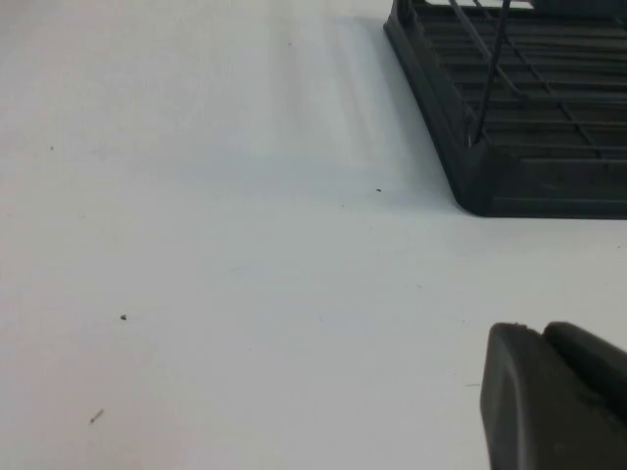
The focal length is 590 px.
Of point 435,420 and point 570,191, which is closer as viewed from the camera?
point 435,420

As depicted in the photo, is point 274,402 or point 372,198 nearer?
point 274,402

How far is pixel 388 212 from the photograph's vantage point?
35.9 cm

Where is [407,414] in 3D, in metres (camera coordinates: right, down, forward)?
(0.042, 0.073, 0.253)

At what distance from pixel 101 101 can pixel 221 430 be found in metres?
0.288

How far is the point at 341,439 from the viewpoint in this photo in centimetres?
24.3

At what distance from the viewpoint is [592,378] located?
9.1 centimetres

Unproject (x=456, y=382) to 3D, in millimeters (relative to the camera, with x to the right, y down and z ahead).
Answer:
(66, 62, 266)

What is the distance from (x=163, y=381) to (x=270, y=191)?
5.85 inches

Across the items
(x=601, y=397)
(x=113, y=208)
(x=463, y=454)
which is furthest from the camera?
(x=113, y=208)

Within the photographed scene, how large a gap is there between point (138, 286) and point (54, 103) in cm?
20.0

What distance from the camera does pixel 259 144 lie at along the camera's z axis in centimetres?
40.9

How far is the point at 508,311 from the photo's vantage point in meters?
0.300

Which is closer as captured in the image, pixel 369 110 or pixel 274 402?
pixel 274 402

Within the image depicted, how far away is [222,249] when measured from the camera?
0.328m

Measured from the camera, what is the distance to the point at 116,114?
425mm

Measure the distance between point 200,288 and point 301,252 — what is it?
60 millimetres

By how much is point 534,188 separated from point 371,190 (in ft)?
0.317

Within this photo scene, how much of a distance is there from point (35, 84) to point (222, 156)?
0.169 m

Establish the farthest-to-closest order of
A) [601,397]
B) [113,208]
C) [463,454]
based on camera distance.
[113,208] → [463,454] → [601,397]

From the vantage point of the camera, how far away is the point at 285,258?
1.067 feet

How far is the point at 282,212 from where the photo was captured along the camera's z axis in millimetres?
355

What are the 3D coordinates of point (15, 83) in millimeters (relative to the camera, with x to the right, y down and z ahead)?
(-219, -120, 449)
